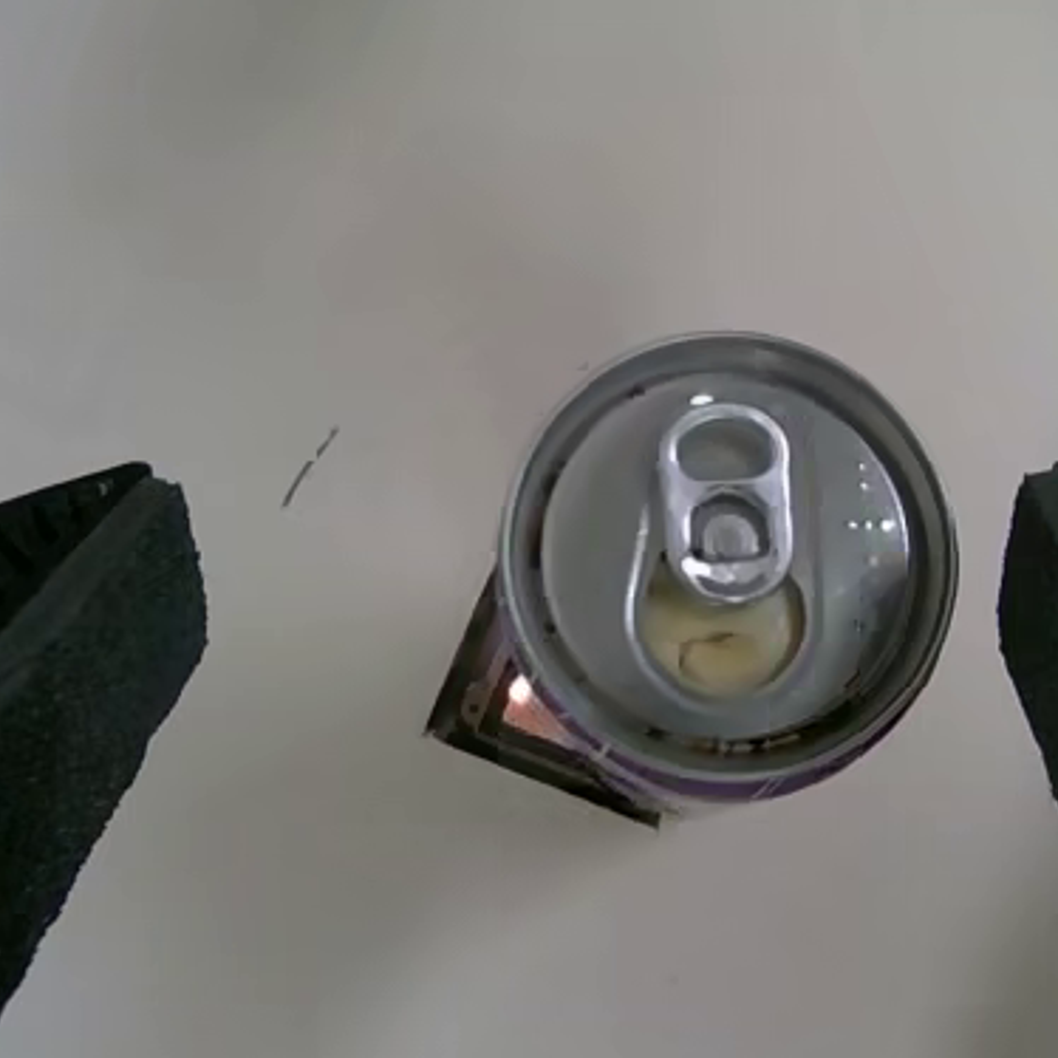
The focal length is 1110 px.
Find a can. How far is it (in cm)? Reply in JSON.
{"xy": [739, 570], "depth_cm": 12.6}
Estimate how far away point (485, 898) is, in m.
0.253
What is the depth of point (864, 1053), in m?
0.246
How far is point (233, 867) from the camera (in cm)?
25.2
